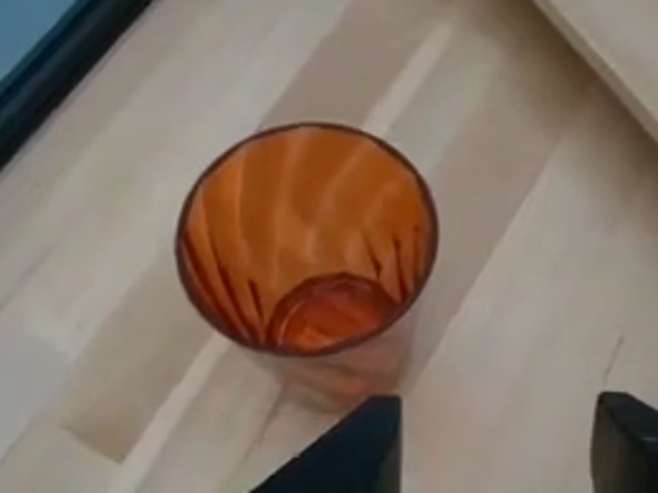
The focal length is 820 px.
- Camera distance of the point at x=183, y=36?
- Close to 18.7 inches.
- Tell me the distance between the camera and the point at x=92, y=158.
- That's 17.5 inches.
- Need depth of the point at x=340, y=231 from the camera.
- Close to 14.0 inches.
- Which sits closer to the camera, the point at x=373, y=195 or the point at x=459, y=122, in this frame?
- The point at x=373, y=195, it seems.
